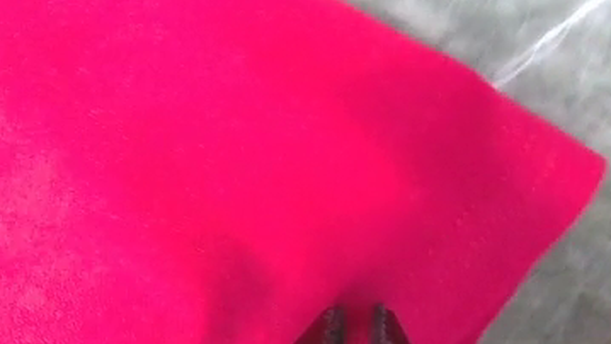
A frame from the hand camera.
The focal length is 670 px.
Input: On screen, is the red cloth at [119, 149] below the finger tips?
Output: no
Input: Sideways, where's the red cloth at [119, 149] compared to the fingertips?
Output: 4.5 centimeters left
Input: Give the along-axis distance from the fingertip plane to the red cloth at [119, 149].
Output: 1.4 centimeters
